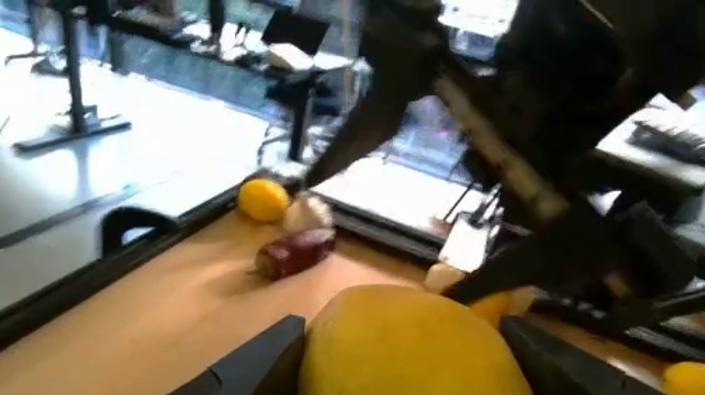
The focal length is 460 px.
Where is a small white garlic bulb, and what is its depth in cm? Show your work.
Location: (307, 215)
Edge pixels: (284, 215), (328, 207)
Span in pixels = √((328 − 284)² + (215 − 207)²) = 45 px
Real span ≈ 5.7 cm
Distance = focal length × real span ÷ span in pixels = 460 × 5.7 ÷ 45 = 58.3 cm
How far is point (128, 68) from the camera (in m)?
3.429
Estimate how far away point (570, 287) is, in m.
0.194
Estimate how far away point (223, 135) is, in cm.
308.1
